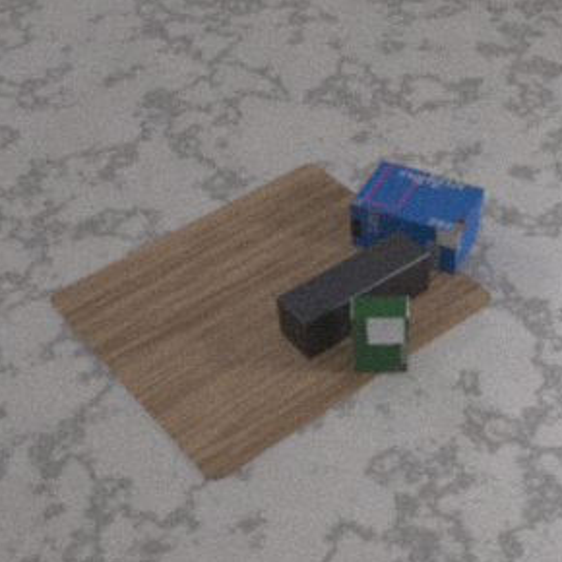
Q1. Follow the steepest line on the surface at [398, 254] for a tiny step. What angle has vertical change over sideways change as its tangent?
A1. ~0 degrees.

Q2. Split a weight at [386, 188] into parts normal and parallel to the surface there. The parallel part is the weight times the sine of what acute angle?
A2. ~0 degrees.

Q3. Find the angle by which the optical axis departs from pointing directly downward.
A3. ~47 degrees.

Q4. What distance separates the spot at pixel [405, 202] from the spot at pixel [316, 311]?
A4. ~14 centimetres.

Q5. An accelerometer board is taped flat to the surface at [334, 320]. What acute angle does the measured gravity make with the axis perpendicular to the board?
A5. ~89 degrees.

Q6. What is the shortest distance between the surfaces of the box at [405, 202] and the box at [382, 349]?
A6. ~10 centimetres.

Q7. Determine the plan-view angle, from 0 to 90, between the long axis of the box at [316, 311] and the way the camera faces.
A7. ~60 degrees.

